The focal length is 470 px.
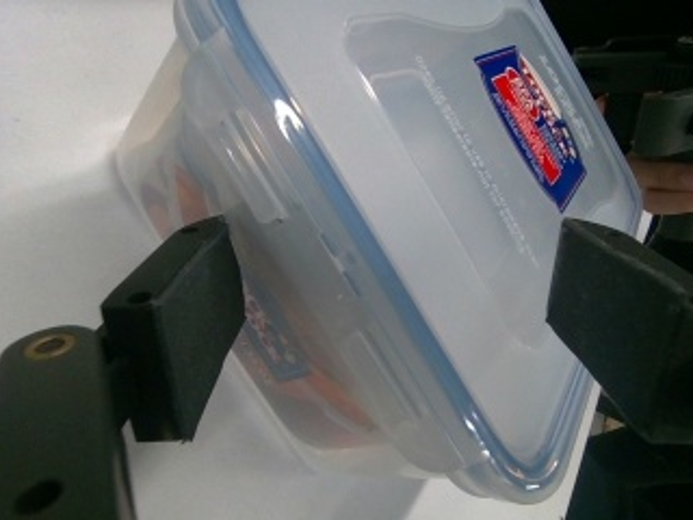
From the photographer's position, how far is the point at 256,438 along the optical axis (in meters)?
0.13

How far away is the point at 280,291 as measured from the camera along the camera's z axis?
0.294ft

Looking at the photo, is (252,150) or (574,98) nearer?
(252,150)

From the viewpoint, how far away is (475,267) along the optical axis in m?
0.10

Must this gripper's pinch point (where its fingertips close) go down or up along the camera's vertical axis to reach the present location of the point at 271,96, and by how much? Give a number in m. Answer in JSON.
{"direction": "up", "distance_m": 0.029}

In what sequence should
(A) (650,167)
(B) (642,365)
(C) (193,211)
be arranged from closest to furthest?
1. (B) (642,365)
2. (C) (193,211)
3. (A) (650,167)

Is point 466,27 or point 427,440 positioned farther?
point 466,27

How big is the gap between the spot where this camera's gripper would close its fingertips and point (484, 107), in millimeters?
52

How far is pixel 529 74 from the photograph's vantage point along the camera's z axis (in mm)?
159

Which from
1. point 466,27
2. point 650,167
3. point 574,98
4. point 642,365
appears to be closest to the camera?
point 642,365

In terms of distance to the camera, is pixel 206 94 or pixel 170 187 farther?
pixel 170 187

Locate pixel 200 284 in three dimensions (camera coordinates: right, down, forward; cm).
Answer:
(-2.4, 0.4, 7.9)

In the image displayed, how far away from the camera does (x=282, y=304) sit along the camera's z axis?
0.09 m

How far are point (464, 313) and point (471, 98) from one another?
6.2 centimetres

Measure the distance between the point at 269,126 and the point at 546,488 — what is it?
0.09 m

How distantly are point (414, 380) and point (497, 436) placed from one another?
19 millimetres

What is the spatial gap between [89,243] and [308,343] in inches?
2.44

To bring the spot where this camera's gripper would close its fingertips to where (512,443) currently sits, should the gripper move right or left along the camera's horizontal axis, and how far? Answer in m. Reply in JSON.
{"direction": "right", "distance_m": 0.018}

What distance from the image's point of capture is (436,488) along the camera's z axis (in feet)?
0.54

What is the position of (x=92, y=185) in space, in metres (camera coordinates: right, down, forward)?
(-0.066, -0.019, 0.124)

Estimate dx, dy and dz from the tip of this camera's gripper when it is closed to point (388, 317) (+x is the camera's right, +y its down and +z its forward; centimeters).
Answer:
(-0.7, 0.8, -2.8)

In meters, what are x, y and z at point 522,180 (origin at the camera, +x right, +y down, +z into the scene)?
(0.049, -0.022, 0.128)

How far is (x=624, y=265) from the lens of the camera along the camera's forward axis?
83mm

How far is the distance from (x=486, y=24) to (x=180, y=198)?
4.37 inches

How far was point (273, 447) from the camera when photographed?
131 millimetres

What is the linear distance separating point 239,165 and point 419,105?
0.148ft

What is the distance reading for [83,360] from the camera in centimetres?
6.2
